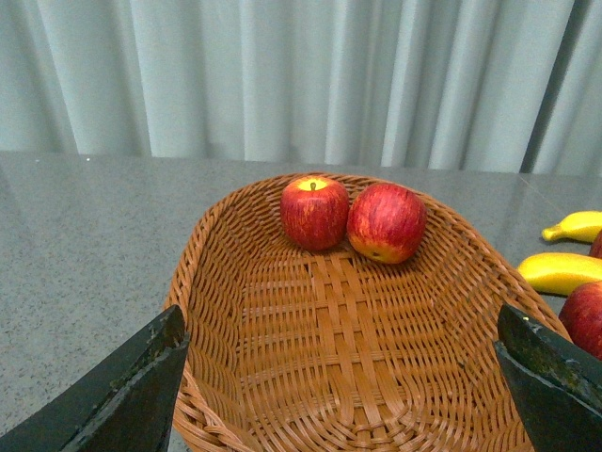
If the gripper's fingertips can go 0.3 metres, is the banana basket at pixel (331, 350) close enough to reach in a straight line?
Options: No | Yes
Yes
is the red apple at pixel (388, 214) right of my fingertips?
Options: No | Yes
Yes
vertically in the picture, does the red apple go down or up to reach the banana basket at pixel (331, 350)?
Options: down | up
down
